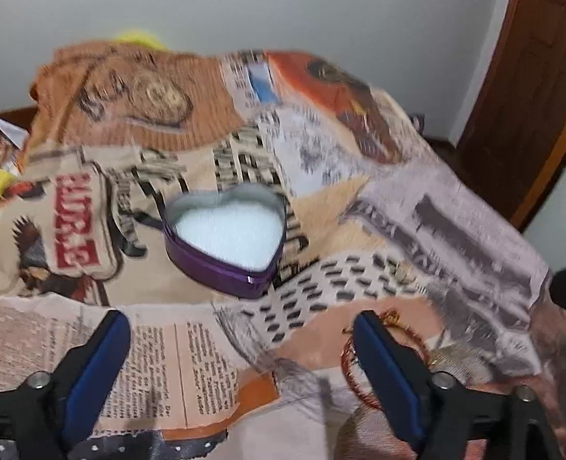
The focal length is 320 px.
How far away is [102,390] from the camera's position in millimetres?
75

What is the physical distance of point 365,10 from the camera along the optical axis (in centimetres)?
125.7

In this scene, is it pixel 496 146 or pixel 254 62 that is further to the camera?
pixel 496 146

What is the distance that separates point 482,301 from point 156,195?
0.30 metres

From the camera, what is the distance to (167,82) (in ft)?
1.76

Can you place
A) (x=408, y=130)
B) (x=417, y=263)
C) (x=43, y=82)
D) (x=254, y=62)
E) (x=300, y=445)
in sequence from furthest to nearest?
(x=254, y=62) > (x=408, y=130) > (x=43, y=82) > (x=417, y=263) > (x=300, y=445)

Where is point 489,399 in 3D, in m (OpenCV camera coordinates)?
(0.059, 0.046, 0.066)

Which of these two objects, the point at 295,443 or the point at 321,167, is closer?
the point at 295,443

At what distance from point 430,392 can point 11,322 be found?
249mm

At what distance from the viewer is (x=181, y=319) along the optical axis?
209mm

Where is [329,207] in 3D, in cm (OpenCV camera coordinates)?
(4.4, -2.1, 30.1)

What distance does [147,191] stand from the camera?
28.7cm

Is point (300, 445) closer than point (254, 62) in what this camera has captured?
Yes

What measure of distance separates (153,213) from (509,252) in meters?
0.39

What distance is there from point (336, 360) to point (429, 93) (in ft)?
6.68

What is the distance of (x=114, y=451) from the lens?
124mm

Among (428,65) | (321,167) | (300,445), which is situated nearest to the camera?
(300,445)

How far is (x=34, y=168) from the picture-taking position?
346 millimetres

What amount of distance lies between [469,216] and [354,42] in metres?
1.37

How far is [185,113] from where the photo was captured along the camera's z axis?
1.726ft

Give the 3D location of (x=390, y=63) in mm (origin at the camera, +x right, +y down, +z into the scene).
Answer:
(618, -900, 1518)

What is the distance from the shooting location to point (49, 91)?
0.40 meters

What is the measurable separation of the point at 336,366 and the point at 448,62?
2.07 metres
